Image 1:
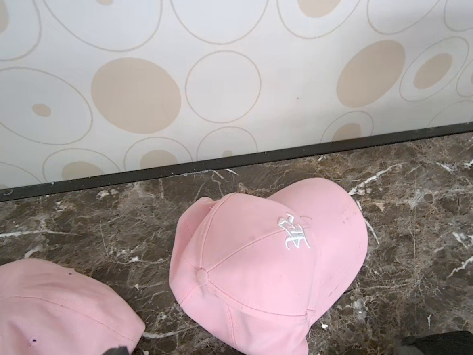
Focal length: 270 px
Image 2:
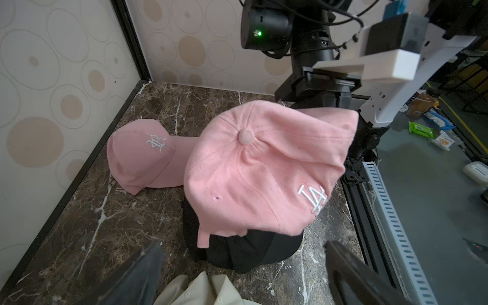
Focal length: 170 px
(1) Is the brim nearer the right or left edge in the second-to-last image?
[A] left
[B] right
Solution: B
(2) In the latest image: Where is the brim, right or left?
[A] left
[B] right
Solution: A
